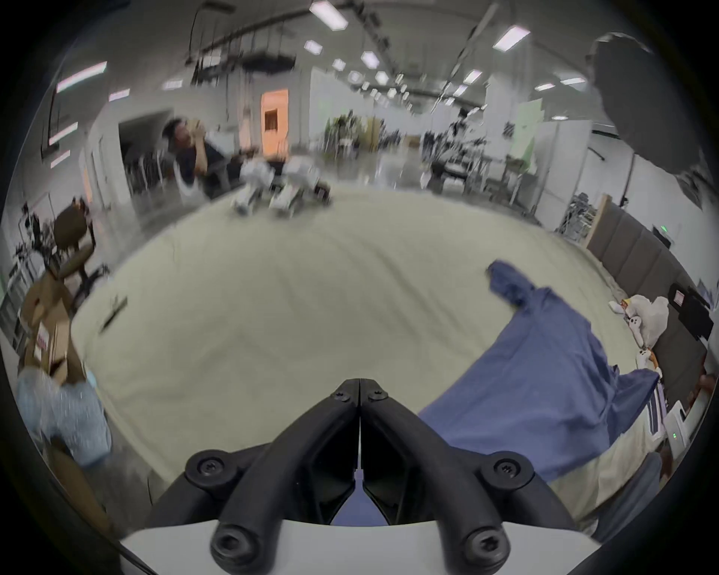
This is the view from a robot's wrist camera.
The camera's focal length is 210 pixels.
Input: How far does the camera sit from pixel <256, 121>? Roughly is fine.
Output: 4.9 m
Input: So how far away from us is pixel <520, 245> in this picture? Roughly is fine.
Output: 0.6 m
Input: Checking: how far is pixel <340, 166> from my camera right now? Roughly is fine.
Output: 3.9 m
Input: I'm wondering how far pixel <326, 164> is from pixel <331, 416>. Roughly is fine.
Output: 4.9 m
